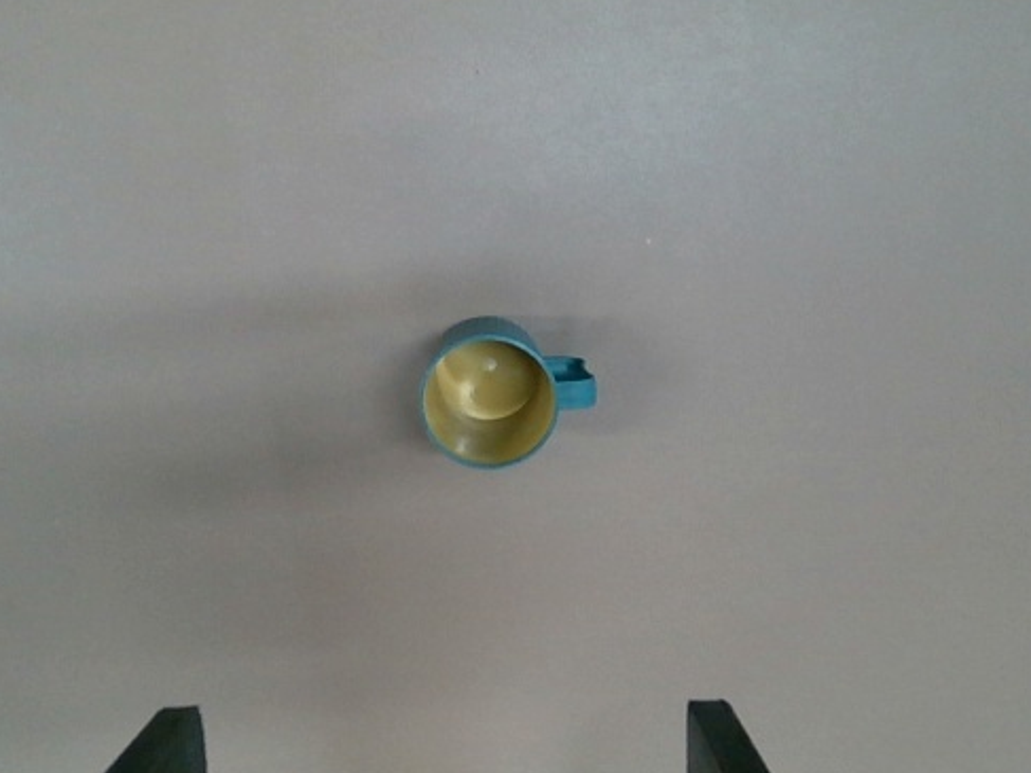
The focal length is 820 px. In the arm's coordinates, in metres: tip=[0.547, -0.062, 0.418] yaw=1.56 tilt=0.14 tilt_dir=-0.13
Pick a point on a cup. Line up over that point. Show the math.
Cup: at (492, 394)
Where the gripper would land: (488, 354)
Error right in the image: about 0.002 m
Error up in the image: about -0.029 m
Image right, in the arm's axes = (cos(yaw), sin(yaw)) = (cos(1.56), sin(1.56)) = (0.011, 1.000)
Image up, in the arm's axes = (-sin(yaw), cos(yaw)) = (-1.000, 0.011)
Move = error right * image right + error up * image up = 0.002 * (0.011, 1.000) + (-0.029) * (-1.000, 0.011) = (0.029, 0.002) m
Target = tip + move = (0.547, -0.062) + (0.029, 0.002) = (0.576, -0.060) m
Length of the move = sqrt(0.029^2 + 0.002^2) = 0.029 m
Lined up to begin with (within 0.02 m)? 0.029 >= 0.02, so no
